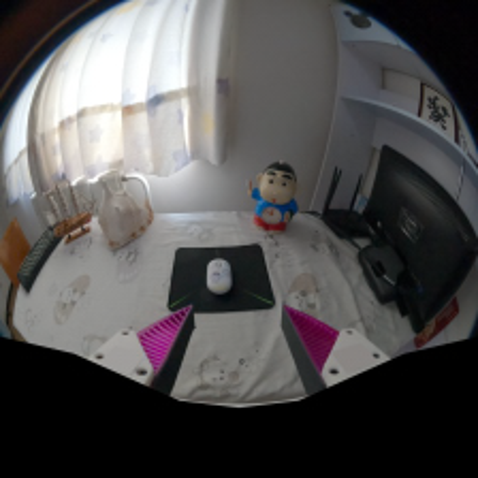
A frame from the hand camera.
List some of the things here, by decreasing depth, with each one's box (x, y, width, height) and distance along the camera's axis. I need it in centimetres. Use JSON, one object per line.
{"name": "black router", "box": [322, 166, 49, 73], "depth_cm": 66.3}
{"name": "cartoon boy figurine", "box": [248, 162, 51, 71], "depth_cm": 50.9}
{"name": "black mouse pad", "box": [169, 245, 106, 69], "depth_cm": 45.6}
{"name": "white computer mouse", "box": [207, 258, 26, 36], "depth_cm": 44.4}

